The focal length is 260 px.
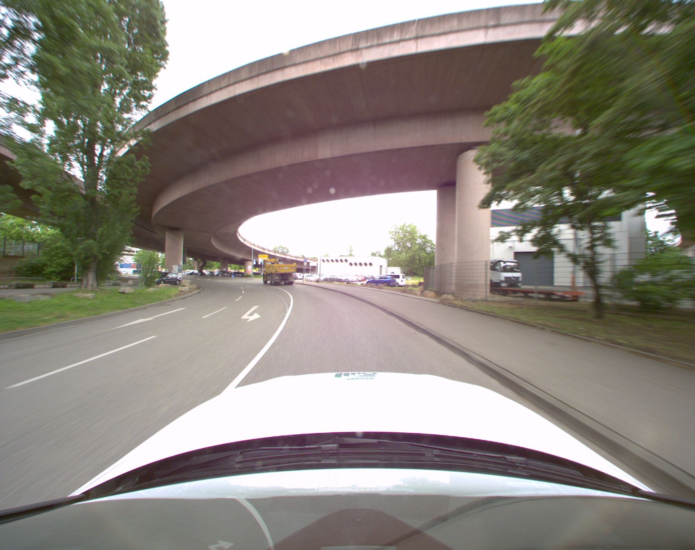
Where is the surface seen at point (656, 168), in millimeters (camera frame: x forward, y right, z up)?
(4151, 4859, 1649)

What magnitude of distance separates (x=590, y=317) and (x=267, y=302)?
13246 mm

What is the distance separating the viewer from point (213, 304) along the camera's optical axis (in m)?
13.7

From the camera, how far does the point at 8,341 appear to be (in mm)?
6320

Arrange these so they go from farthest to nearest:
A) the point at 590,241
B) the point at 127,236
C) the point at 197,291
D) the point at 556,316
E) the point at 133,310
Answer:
the point at 197,291 > the point at 127,236 > the point at 133,310 > the point at 556,316 > the point at 590,241

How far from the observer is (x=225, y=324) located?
26.3ft

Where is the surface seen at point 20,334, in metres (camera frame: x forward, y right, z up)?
(7.02, -8.96, -1.63)

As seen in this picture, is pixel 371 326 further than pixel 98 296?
No

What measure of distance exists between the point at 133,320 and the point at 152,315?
0.89 metres

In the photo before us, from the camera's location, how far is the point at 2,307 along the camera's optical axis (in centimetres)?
867

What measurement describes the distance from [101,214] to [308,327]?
15.7 m

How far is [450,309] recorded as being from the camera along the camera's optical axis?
9639 millimetres

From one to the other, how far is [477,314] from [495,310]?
0.90 meters

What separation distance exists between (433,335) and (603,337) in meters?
3.30

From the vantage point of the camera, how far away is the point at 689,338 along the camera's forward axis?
5356mm

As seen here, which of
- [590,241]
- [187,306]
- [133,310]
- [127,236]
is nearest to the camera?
[590,241]

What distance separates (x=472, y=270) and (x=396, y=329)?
10.4 meters

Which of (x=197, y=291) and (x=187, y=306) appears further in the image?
(x=197, y=291)

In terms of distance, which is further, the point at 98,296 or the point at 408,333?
the point at 98,296

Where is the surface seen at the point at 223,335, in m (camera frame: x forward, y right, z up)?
(6.64, -3.29, -1.55)

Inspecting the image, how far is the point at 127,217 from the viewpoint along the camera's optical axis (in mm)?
16113

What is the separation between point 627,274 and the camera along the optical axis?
10.4 metres

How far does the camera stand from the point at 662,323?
6.69 metres
